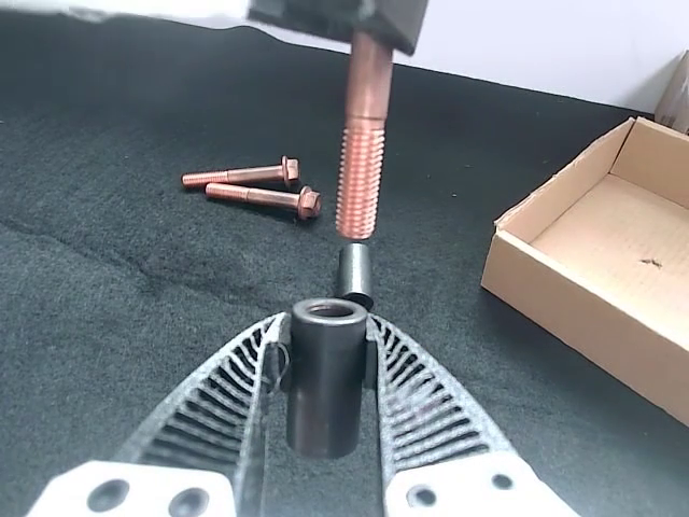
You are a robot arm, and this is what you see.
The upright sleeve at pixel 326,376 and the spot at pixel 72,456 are 154 mm apart.
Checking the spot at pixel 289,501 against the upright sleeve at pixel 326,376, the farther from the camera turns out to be the spot at pixel 289,501.
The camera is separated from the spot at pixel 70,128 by 393 mm.
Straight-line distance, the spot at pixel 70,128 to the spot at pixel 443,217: 303 mm.
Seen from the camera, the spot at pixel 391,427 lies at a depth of 93 mm.
